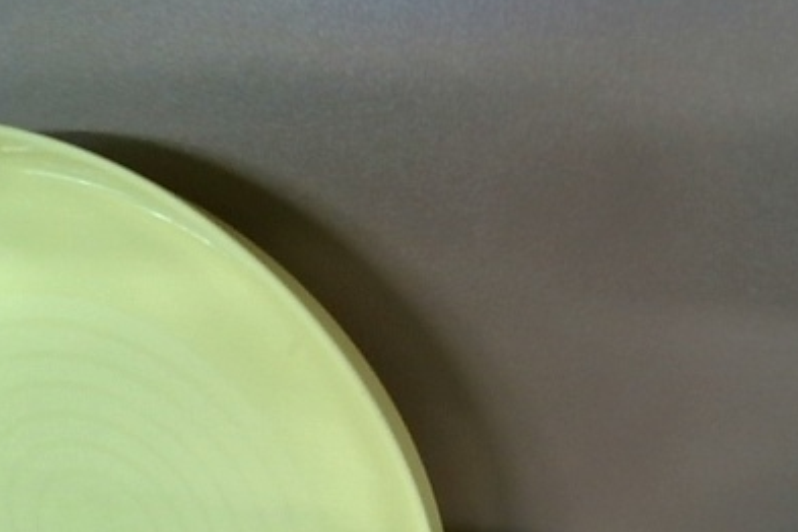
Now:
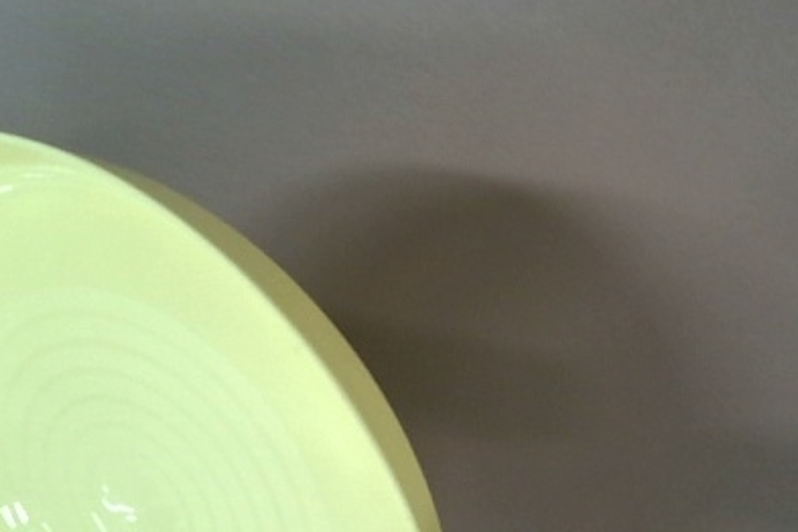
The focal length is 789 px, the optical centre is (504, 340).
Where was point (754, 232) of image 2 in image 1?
[573, 73]
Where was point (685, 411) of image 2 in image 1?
[510, 422]
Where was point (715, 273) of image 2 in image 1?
[518, 161]
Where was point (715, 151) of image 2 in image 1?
out of view
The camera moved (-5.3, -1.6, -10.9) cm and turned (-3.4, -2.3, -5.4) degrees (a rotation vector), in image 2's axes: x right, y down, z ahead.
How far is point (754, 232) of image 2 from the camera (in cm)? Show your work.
Match in image 1: (573, 73)
Lens distortion: small
With the camera's turn undone = (573, 73) rotated by (3.4, 2.3, 5.4) degrees = (635, 28)
Disparity in y = 28 - 232 = -204 px
Pixels from centre = 28 - 340 = -312 px
Depth = (focal length * move down - pixels from centre * move ahead) / disparity = (789 * (-1.6) - (-312) * (-10.9)) / (-204) = (-1262.4 - 3400.8) / (-204) = -4663.2 / (-204) = 22.9 cm
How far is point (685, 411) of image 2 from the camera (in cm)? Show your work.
Match in image 1: (510, 422)
Lens distortion: small
With the camera's turn undone = (510, 422) rotated by (3.4, 2.3, 5.4) degrees = (536, 377)
Disparity in x = 536 - 685 = -149 px
Pixels from centre = 536 - 504 = 32 px
Depth = (focal length * move right - pixels from centre * move ahead) / disparity = (789 * (-5.3) - 32 * (-10.9)) / (-149) = (-4181.7 - (-348.8)) / (-149) = -3832.9 / (-149) = 25.7 cm
